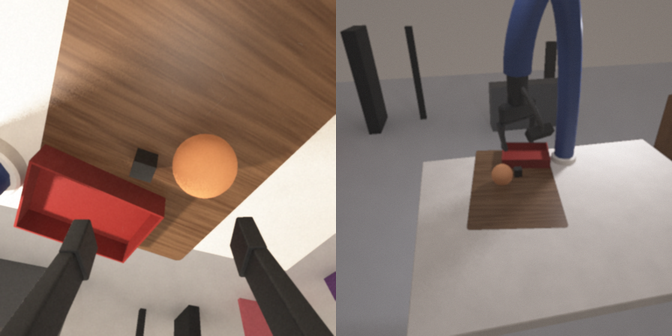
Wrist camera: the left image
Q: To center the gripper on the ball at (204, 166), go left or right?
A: right
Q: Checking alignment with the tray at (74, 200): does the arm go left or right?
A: left
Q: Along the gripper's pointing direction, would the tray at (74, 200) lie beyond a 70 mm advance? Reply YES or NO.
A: YES
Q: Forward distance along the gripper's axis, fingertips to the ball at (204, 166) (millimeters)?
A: 80 mm
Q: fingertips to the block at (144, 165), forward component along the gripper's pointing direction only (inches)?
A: 5 in
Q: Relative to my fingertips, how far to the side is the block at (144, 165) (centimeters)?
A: 2 cm to the left
